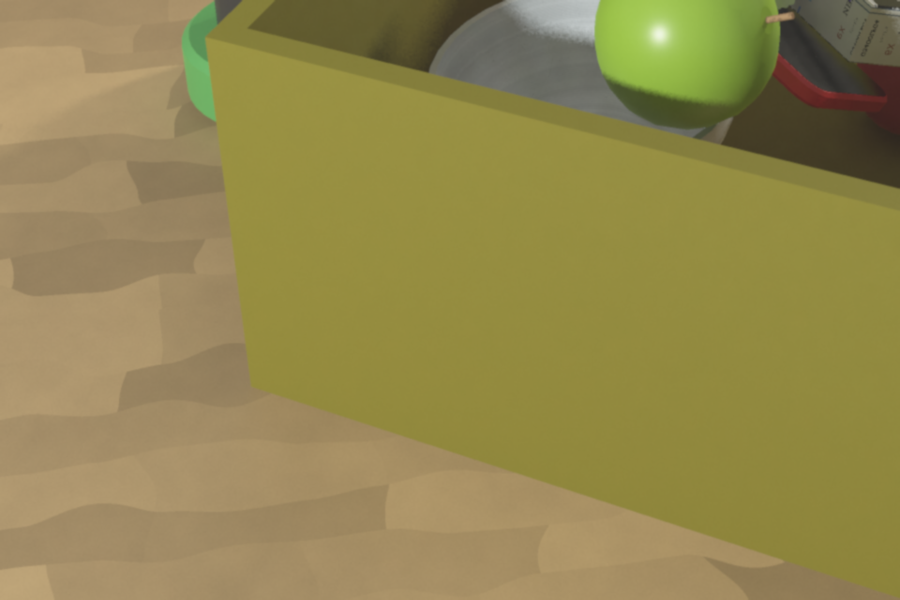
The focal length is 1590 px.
> Depth to pixel (470, 404), please. Spell it out.
Sixty-one centimetres
> How far away does pixel (376, 169) sit from the point where this was shot? Spell it out.
Fifty-five centimetres
> I'd like the distance from the camera to pixel (857, 1). Spell it out.
Sixty-six centimetres
